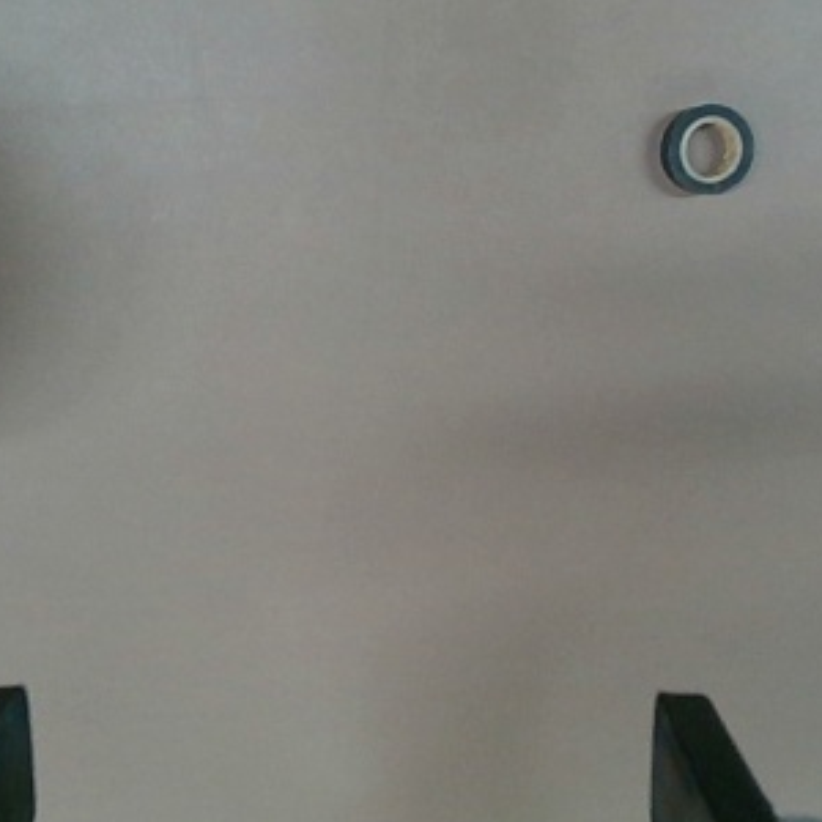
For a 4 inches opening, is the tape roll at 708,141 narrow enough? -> Yes.
